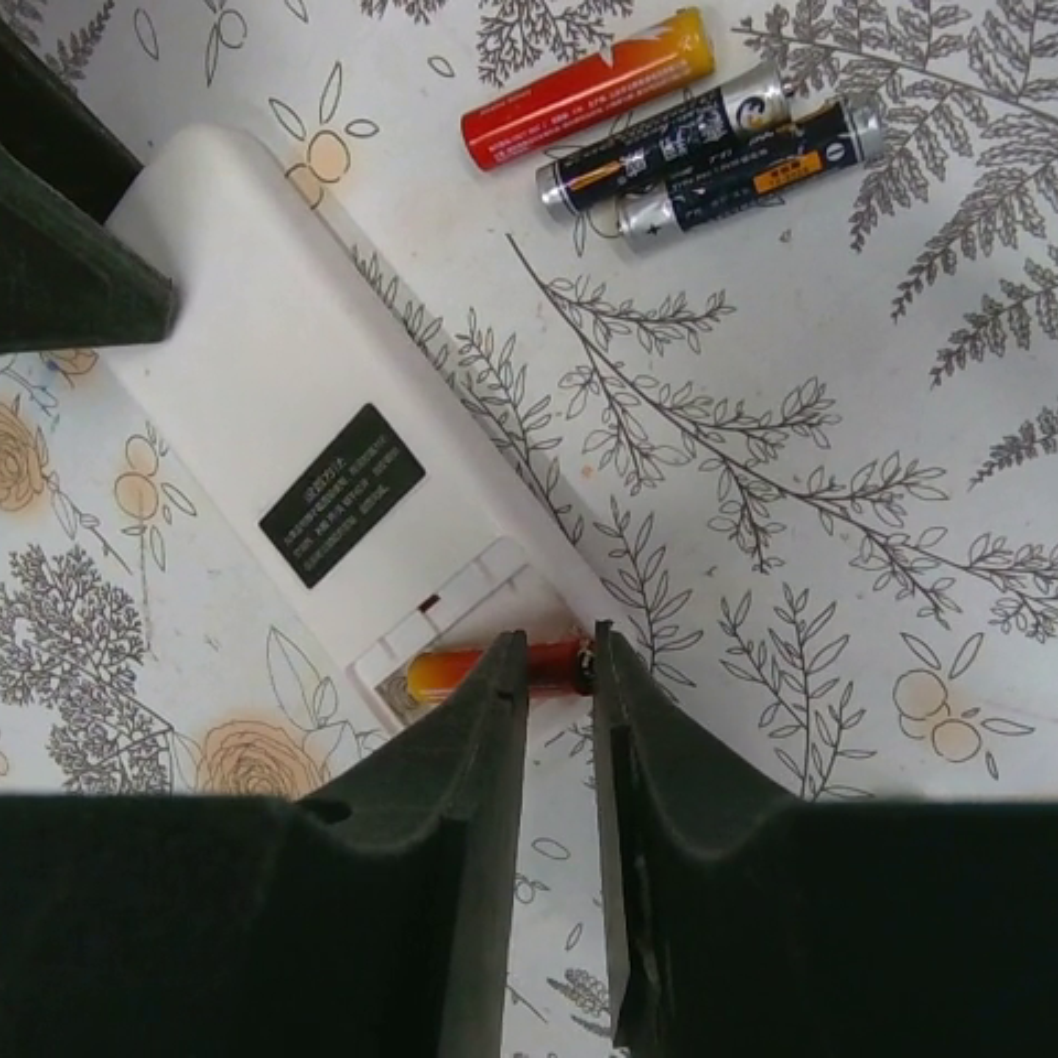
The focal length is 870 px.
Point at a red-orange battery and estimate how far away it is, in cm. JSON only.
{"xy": [666, 56], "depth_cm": 13.4}
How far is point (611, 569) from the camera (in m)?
0.17
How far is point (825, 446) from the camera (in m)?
0.15
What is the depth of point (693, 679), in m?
0.17
